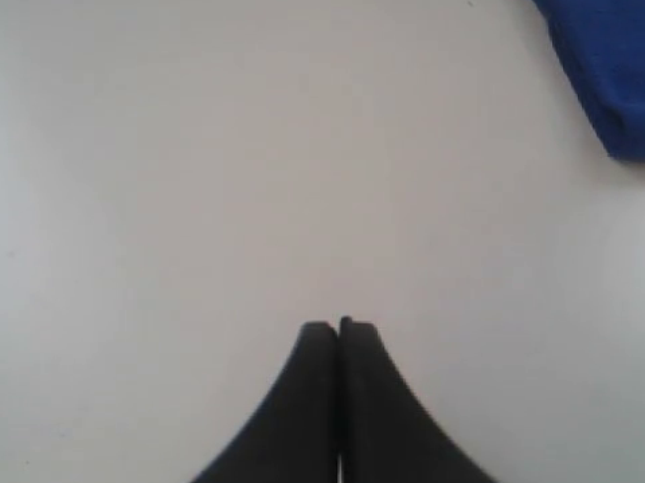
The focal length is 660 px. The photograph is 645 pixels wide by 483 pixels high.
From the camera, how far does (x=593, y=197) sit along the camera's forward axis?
0.284 meters

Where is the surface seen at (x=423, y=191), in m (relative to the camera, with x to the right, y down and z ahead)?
(0.045, -0.022, 0.288)

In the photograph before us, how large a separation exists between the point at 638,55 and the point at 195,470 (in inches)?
11.13

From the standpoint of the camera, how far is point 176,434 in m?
0.225

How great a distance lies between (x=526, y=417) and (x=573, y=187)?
112mm

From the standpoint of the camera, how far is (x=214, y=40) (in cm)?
36.0

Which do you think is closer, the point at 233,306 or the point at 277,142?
the point at 233,306

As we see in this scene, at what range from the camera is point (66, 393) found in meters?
0.234

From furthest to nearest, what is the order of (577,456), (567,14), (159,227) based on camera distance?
(567,14), (159,227), (577,456)

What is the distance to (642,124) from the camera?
0.293m

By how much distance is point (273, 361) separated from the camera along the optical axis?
0.240m

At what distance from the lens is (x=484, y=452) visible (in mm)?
219

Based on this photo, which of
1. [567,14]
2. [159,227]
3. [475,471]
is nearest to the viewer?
[475,471]

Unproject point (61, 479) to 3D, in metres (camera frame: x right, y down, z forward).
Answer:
(-0.082, 0.075, 0.217)

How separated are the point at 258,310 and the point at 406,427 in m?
0.173

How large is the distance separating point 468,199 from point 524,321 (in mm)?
61

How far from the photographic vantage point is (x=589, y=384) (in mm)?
233

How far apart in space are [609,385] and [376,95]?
0.562 ft

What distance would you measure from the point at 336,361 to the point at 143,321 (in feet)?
0.544

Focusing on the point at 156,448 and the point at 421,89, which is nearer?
the point at 156,448

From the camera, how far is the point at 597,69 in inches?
12.73

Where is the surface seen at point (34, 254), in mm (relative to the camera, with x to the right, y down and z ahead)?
(-116, 5, 270)
